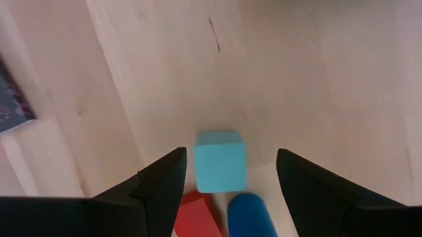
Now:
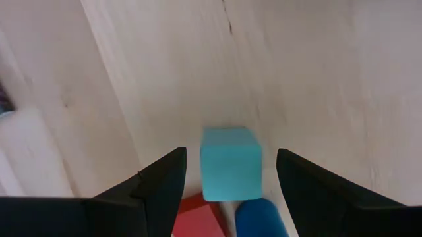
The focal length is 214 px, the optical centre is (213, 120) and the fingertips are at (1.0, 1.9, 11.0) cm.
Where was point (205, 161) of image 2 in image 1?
[198, 159]
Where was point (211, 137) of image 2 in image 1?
[204, 138]
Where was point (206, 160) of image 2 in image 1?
[199, 158]
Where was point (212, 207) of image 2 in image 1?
[206, 200]
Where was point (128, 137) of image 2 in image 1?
[132, 140]
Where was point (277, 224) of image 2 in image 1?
[265, 217]
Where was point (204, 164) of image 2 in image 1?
[197, 161]
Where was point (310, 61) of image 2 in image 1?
[286, 73]
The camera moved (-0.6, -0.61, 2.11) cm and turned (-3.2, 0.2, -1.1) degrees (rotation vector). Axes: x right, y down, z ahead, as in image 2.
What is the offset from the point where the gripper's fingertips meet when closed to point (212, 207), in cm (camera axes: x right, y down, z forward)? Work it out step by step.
Same point in image 1: (206, 200)
Lens distortion: small
With the camera's turn undone = (206, 200) rotated by (3.2, -0.2, 1.1) degrees = (204, 187)
Parallax in y = 187 - 207 = -20 px
Pixels from centre = 187 - 120 = 67 px
Depth = (focal length · move down - pixels from centre · move ahead) / parallax = (214 · (-0.61) - 67 · 2.11) / (-20) = (-130.54 - 141.37) / (-20) = -271.91 / (-20) = 13.6 cm
Right of the camera = (x - centre x) · depth / focal length = (212 - 213) · 13.6 / 214 = -0.1 cm
Down from the camera = (y - centre y) · depth / focal length = (207 - 120) · 13.6 / 214 = 5.5 cm
Offset = (right, down, depth) - fingertips = (-0.1, 5.5, 13.6) - (1.0, 1.9, 11.0) = (-1.1, 3.6, 2.6) cm
Between the fingers? no
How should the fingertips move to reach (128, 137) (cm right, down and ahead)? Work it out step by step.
Same point in image 1: (132, 140)
Lens distortion: small
With the camera's turn undone = (132, 140) rotated by (3.2, -0.2, 1.1) degrees = (131, 126)
Parallax in y = 126 - 137 = -11 px
Pixels from centre = 126 - 120 = 6 px
Depth = (focal length · move down - pixels from centre · move ahead) / parallax = (214 · (-0.61) - 6 · 2.11) / (-11) = (-130.54 - 12.66) / (-11) = -143.2 / (-11) = 13.0 cm
Right of the camera = (x - centre x) · depth / focal length = (128 - 213) · 13.0 / 214 = -5.2 cm
Down from the camera = (y - centre y) · depth / focal length = (137 - 120) · 13.0 / 214 = 1.0 cm
Offset = (right, down, depth) - fingertips = (-5.2, 1.0, 13.0) - (1.0, 1.9, 11.0) = (-6.2, -0.9, 2.0) cm
Between the fingers? no
